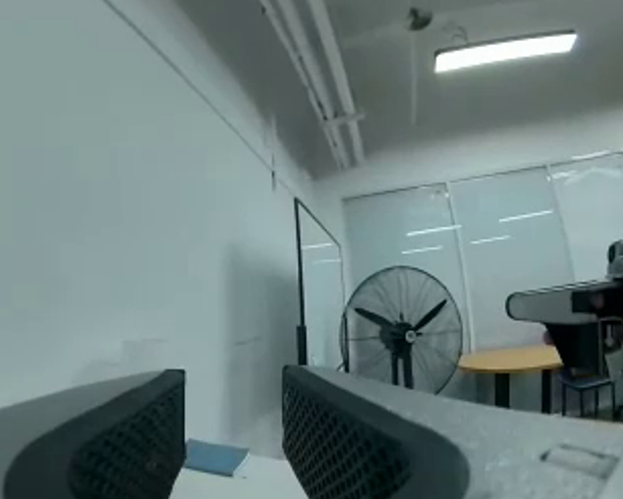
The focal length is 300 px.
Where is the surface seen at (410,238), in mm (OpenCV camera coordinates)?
(1048, -106, 3263)

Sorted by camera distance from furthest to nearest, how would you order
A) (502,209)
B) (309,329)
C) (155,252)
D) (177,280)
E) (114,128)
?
(502,209), (309,329), (177,280), (155,252), (114,128)

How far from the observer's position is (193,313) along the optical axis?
108.7 centimetres

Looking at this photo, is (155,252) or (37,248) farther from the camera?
(155,252)

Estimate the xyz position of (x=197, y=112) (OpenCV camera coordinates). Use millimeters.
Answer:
(-510, -637, 1254)

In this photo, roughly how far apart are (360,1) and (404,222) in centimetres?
224.2

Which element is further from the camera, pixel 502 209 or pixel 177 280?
pixel 502 209

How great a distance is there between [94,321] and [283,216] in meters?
1.747

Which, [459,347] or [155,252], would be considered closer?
[155,252]

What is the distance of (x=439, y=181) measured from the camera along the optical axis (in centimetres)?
327.9

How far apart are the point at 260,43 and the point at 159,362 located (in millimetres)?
2673

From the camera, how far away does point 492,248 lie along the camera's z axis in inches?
119.66

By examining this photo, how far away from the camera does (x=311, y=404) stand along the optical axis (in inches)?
4.01

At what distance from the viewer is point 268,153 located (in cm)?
215.6

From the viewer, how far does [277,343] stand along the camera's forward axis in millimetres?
1887

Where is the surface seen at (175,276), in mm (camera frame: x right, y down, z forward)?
(-471, 105, 1003)

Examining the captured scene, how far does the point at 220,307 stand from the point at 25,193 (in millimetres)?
912

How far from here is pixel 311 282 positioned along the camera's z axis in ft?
5.108

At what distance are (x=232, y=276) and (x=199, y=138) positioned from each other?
0.670 m

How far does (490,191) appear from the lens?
312.5cm

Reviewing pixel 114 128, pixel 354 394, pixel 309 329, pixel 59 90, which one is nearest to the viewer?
pixel 354 394

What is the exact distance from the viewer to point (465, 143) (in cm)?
326.4

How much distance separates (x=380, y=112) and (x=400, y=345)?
281.2cm
